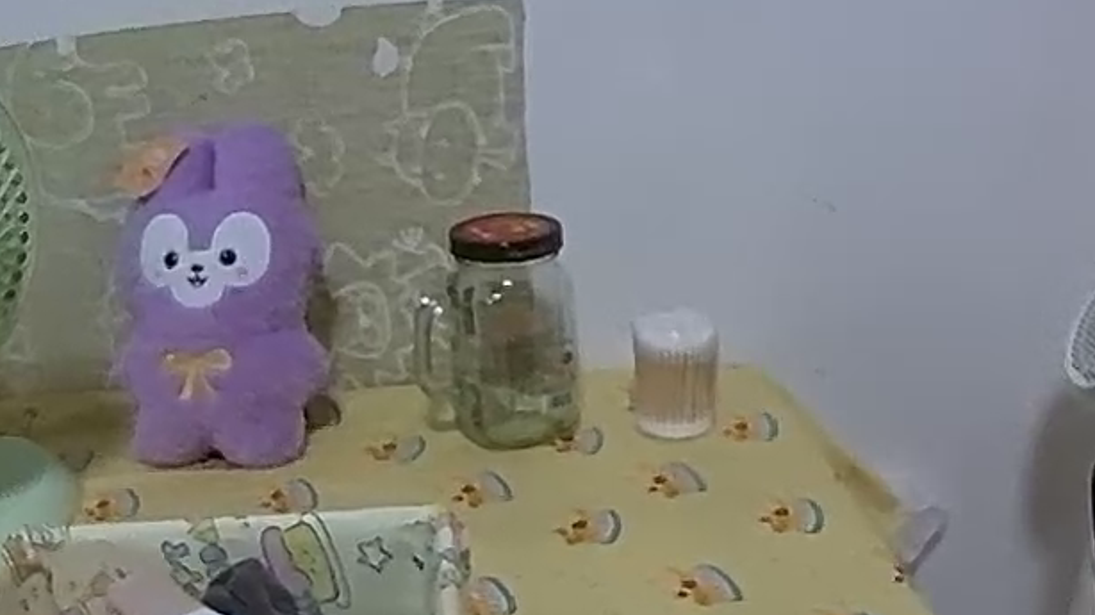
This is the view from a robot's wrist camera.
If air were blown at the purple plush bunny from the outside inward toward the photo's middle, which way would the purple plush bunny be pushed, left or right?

right

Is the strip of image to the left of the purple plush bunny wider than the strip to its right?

no

